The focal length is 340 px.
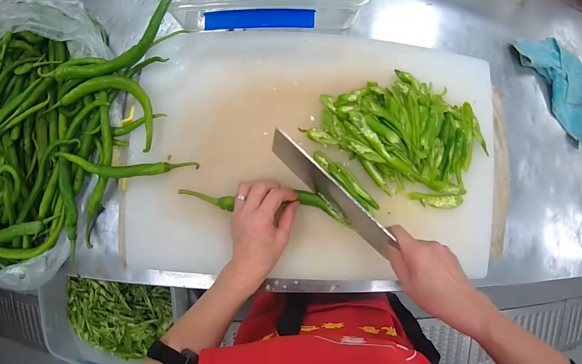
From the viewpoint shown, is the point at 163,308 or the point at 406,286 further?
the point at 163,308

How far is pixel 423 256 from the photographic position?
0.318m

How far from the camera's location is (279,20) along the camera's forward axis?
42.7 cm

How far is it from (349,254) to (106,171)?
36.7cm

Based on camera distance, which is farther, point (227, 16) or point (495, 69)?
point (495, 69)

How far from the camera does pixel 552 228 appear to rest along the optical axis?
0.459 m

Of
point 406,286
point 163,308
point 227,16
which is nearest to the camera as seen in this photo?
point 406,286

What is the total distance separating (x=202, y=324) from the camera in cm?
33.7

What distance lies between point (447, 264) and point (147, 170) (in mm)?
393

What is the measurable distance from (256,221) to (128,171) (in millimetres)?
210

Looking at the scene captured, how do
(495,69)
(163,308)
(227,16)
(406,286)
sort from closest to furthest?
1. (406,286)
2. (227,16)
3. (495,69)
4. (163,308)

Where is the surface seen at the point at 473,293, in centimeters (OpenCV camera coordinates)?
(17.8, 10.9, 28.6)

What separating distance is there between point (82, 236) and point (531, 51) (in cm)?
81.7

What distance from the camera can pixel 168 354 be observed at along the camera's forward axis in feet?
1.006

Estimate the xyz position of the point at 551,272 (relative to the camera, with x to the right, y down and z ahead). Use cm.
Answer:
(46.0, 15.4, 45.5)

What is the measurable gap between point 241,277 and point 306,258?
0.104 m

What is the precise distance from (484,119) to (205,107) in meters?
0.413

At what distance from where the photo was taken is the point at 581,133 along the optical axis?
1.481ft

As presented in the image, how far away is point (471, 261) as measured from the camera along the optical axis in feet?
1.427

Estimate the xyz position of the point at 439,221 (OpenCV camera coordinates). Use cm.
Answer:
(20.5, 5.3, 43.6)

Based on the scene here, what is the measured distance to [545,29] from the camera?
479 mm

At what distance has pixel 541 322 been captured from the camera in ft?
4.076
